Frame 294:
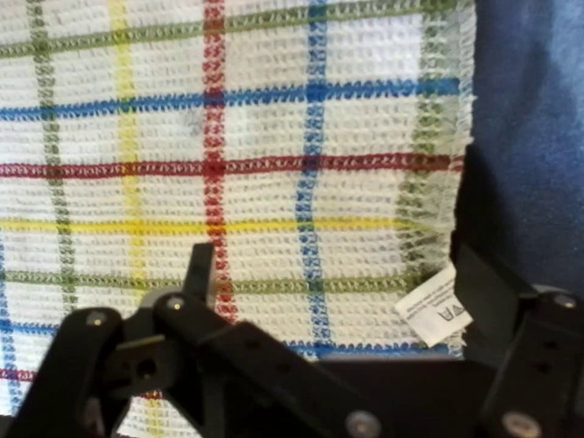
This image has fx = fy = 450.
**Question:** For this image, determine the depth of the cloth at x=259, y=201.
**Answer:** ~19.4 centimeters

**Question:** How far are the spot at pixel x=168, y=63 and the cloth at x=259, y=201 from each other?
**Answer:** ~7.2 centimeters

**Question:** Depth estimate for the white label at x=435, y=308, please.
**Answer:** ~18.4 centimeters

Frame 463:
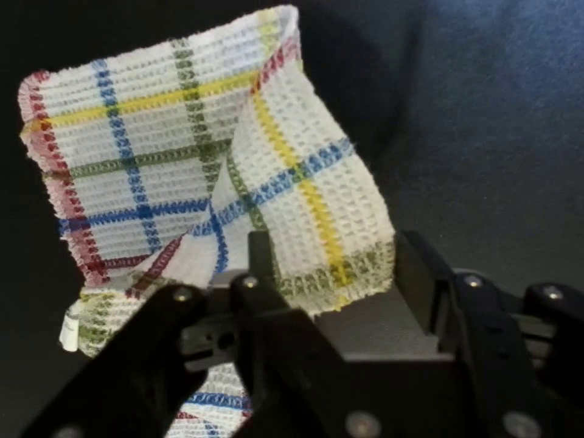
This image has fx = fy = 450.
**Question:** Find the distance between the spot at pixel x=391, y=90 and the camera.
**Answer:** ~20.5 centimeters

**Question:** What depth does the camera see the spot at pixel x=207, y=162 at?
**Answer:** ~21.5 centimeters

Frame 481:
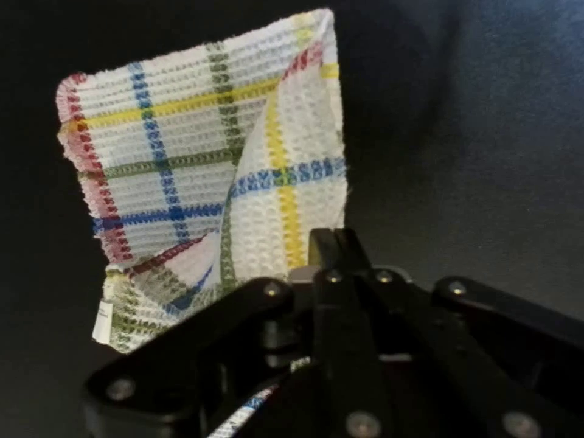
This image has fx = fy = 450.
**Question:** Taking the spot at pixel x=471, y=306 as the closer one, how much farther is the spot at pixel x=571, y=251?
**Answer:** ~9.6 centimeters

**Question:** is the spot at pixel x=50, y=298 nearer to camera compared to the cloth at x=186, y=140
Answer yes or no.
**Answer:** No

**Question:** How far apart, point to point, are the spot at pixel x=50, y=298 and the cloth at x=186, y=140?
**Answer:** ~15.9 centimeters

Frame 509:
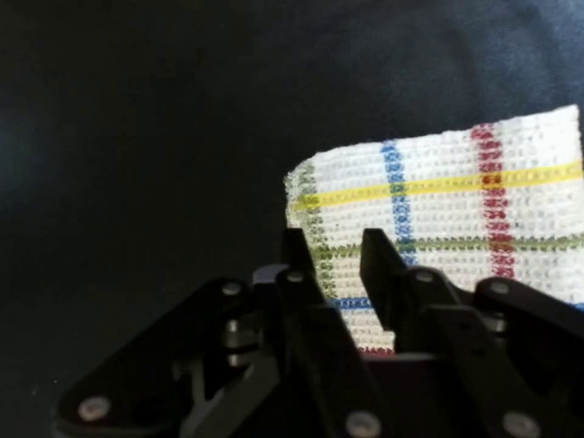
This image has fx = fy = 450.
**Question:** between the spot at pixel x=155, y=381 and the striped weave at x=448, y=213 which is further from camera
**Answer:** The striped weave at x=448, y=213

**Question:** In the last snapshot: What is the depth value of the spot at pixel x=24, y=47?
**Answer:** ~28.5 centimeters

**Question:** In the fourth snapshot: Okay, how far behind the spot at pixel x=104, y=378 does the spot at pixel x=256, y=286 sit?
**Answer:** ~4.5 centimeters

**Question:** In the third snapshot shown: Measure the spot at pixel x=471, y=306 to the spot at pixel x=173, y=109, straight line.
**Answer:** ~16.1 centimeters

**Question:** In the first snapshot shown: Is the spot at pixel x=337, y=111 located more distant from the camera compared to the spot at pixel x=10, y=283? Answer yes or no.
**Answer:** No

